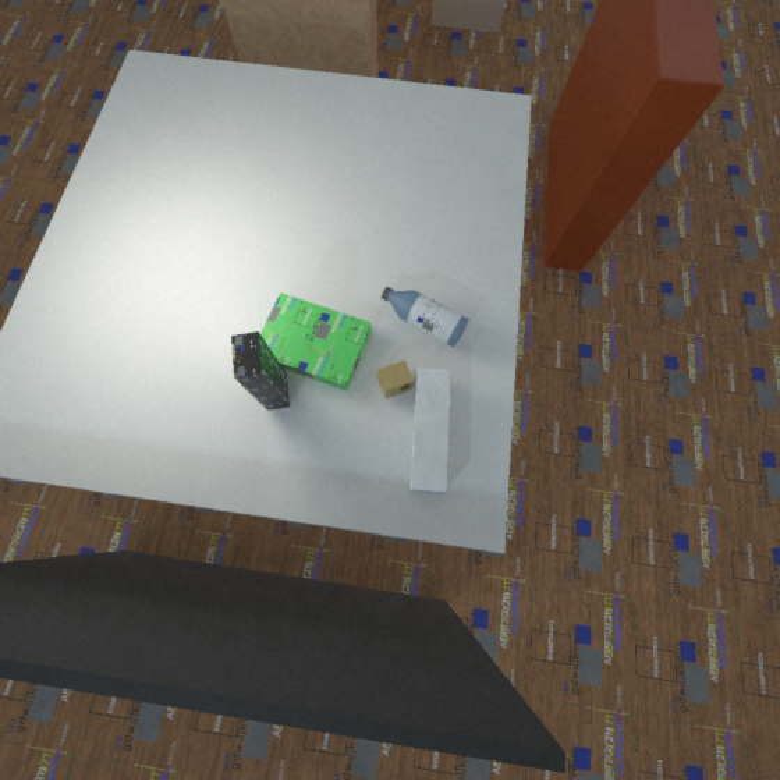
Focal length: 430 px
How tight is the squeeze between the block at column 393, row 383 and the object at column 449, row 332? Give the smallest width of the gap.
8.9 cm.
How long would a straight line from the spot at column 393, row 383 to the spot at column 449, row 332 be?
16.3 cm.
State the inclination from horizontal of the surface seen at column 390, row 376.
1°.
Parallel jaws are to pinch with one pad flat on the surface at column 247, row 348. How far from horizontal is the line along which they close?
90°.
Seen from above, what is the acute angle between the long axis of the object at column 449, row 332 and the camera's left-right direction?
31°.
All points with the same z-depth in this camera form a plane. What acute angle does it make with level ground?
17°.
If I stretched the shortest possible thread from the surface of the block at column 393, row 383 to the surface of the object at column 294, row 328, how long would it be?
5.1 cm.
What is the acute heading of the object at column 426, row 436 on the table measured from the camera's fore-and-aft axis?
3°.
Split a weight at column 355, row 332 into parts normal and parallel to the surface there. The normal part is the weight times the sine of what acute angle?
90°.
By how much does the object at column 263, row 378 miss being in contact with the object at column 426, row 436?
26.3 cm.
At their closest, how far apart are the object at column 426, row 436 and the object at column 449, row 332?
6.7 cm.
